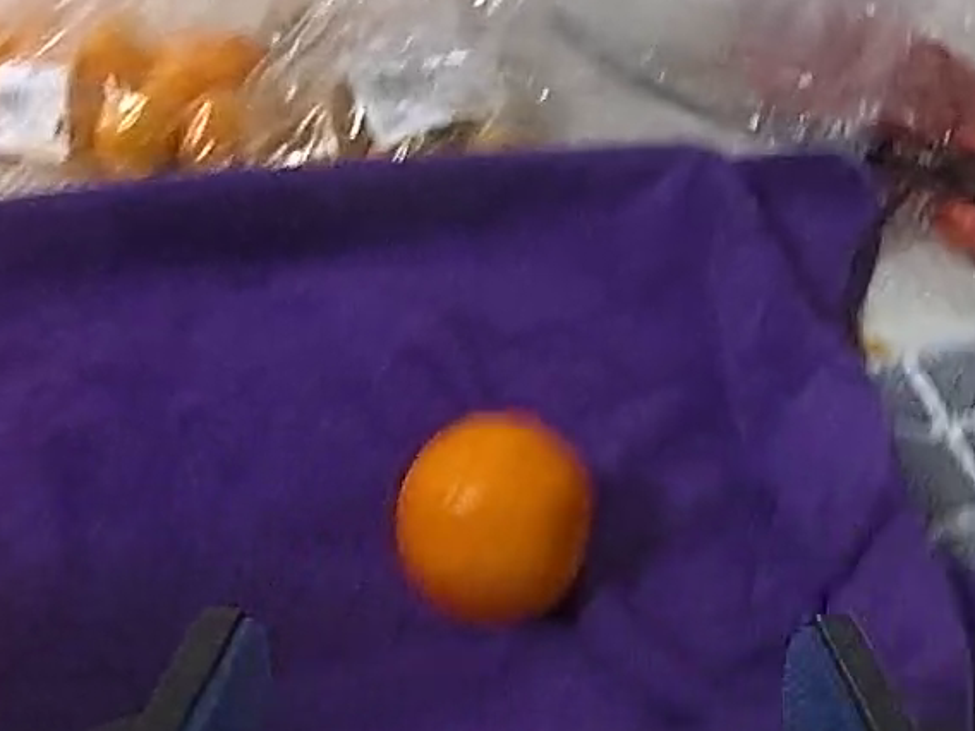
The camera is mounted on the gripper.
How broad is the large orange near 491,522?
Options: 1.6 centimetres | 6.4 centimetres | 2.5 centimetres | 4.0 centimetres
4.0 centimetres
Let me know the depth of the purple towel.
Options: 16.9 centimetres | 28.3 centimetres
28.3 centimetres
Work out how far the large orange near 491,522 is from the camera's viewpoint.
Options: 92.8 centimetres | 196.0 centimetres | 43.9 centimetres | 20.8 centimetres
20.8 centimetres
